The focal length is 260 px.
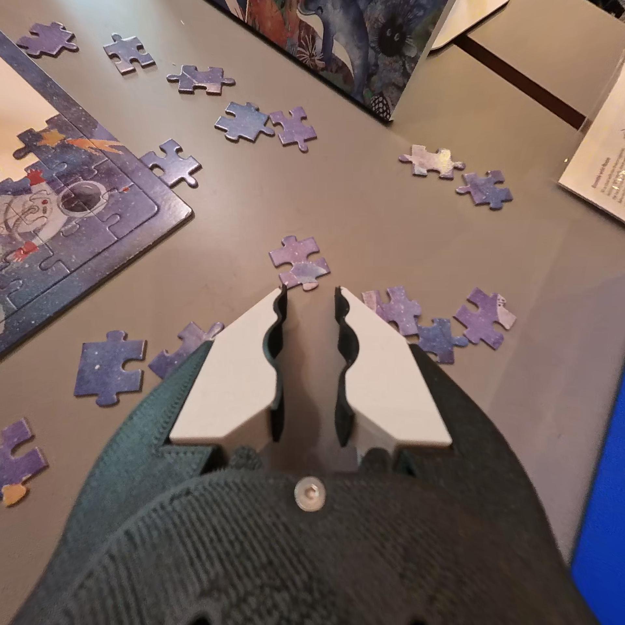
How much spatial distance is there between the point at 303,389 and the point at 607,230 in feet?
0.808

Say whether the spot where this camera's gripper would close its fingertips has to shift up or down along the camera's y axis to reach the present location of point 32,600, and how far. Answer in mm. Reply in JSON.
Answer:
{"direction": "down", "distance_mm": 59}

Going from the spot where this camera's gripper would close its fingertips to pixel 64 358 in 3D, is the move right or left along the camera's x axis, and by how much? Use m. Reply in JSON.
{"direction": "left", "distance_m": 0.132}

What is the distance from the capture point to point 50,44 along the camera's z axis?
20.0 centimetres

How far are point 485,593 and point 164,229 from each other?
0.643ft

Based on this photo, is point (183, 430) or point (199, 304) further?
point (199, 304)

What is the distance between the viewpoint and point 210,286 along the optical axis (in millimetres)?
157

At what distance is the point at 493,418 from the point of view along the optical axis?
0.147 m

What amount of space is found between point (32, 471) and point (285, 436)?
119 millimetres

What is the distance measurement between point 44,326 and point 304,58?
26.3 cm

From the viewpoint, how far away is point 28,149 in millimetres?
173

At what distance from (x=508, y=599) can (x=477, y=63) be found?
1.148 ft

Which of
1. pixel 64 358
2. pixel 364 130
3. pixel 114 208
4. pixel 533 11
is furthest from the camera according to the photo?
pixel 533 11

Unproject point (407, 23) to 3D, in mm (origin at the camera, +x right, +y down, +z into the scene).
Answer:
(60, -183, 166)

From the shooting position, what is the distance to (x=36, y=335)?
0.142m

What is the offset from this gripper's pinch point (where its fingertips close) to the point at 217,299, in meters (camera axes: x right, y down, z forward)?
(-0.056, 0.007, 0.003)

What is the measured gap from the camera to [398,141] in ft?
0.661

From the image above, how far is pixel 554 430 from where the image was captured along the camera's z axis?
14.7 cm

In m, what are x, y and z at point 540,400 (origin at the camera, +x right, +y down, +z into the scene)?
(0.132, 0.051, 0.152)

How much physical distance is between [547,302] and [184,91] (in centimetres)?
29.8

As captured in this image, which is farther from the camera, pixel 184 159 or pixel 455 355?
pixel 184 159

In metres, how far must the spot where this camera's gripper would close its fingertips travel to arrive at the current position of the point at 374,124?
0.150

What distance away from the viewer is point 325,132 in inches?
7.81

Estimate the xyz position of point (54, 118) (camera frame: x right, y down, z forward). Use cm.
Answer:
(-17.8, -13.4, 18.2)

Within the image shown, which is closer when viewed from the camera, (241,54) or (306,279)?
(306,279)

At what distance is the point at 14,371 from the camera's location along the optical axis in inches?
5.34

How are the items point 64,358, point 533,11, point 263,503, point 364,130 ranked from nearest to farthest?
point 263,503
point 64,358
point 364,130
point 533,11
